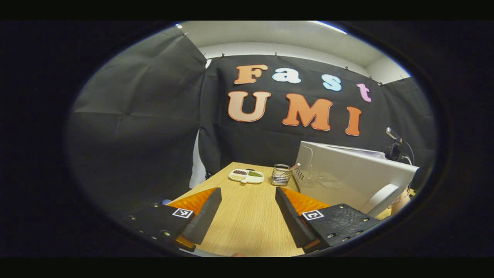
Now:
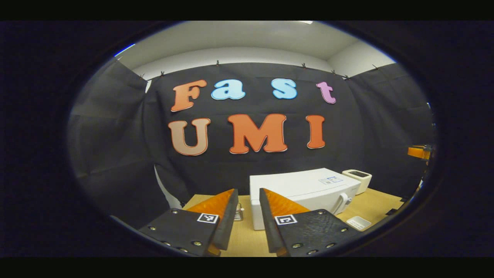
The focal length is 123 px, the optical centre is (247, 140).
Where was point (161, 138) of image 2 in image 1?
[215, 106]
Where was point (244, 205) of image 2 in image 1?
[286, 173]
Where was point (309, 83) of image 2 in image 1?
[351, 83]
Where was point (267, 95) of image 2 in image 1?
[318, 85]
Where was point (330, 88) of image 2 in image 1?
[367, 90]
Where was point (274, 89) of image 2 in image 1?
[323, 81]
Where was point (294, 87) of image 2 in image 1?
[339, 83]
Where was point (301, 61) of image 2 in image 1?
[345, 64]
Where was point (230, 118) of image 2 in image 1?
[288, 95]
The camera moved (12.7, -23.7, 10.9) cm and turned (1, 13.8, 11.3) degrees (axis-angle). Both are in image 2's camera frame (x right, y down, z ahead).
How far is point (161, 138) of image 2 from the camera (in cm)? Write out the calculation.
In image 1: (215, 106)
Lens distortion: too large to triangulate
Estimated depth ≈ 85.8 cm
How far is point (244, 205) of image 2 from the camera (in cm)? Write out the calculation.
In image 1: (286, 173)
Lens distortion: too large to triangulate
Estimated depth ≈ 65.0 cm
